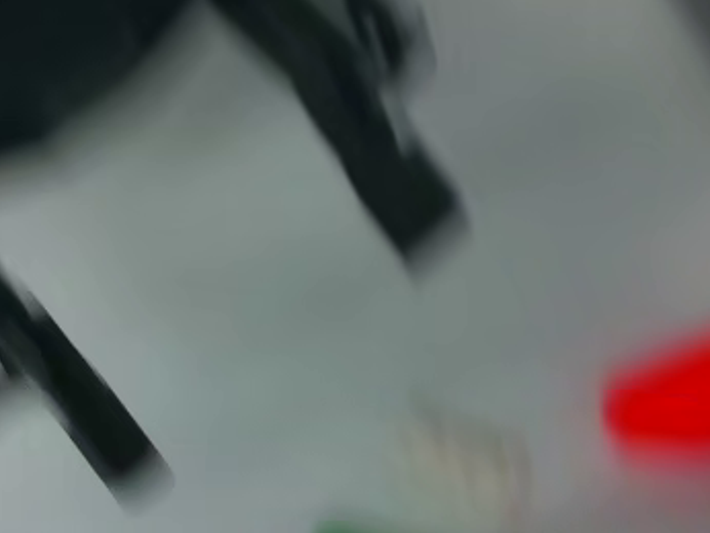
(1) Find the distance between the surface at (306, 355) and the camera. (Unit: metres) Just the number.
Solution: 0.337
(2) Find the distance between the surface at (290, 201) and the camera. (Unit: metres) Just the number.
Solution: 0.360
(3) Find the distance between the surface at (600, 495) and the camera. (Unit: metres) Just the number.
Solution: 0.310
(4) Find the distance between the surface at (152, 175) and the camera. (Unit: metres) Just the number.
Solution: 0.370
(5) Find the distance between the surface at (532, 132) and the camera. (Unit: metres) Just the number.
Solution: 0.361
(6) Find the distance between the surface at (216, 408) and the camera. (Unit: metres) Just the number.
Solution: 0.332
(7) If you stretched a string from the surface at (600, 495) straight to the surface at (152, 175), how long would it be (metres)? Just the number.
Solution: 0.159
